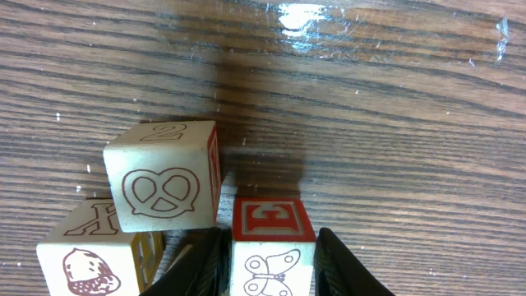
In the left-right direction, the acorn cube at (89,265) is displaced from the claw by 58 millimetres left.
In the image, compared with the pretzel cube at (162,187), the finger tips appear lower.
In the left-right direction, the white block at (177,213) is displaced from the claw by 26 millimetres left.
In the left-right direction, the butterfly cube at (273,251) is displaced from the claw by 4 millimetres right.
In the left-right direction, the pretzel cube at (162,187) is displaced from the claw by 30 millimetres left.
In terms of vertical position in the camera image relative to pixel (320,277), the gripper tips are further up.
